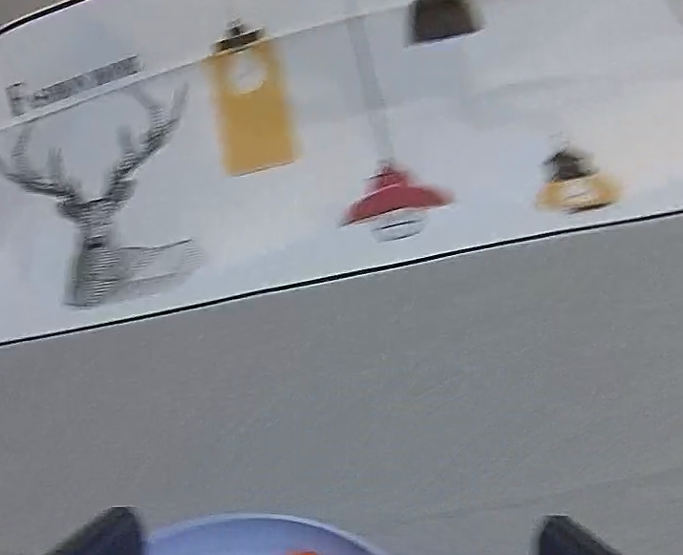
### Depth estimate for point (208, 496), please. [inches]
about 14.5 inches

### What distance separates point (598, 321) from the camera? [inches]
about 16.0 inches

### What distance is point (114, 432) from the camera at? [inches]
about 16.8 inches

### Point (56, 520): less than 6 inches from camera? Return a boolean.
false

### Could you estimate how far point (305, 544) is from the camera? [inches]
about 12.1 inches

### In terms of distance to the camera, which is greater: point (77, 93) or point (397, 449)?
point (77, 93)

